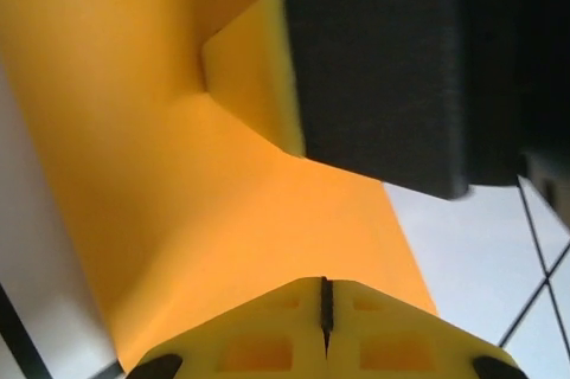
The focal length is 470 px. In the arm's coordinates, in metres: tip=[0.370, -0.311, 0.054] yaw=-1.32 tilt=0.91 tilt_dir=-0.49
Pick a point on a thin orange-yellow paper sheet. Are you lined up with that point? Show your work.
Thin orange-yellow paper sheet: at (192, 218)
Spot straight below the gripper: (224, 279)
Gap right in the picture ~ -0.010 m
Gap up in the picture ~ 0.016 m
Picture right, in the arm's axes = (cos(yaw), sin(yaw)) = (cos(-1.32), sin(-1.32)) = (0.248, -0.969)
Picture up, in the arm's axes = (-sin(yaw), cos(yaw)) = (0.969, 0.248)
Move = gap right * picture right + gap up * picture up = -0.010 * (0.248, -0.969) + 0.016 * (0.969, 0.248) = (0.013, 0.014) m
New position = tip + move = (0.370, -0.311) + (0.013, 0.014) = (0.383, -0.297) m
Distance to move = sqrt(0.013**2 + 0.014**2) = 0.019 m
Lined up (within 0.02 m)? 0.019 < 0.02, so yes
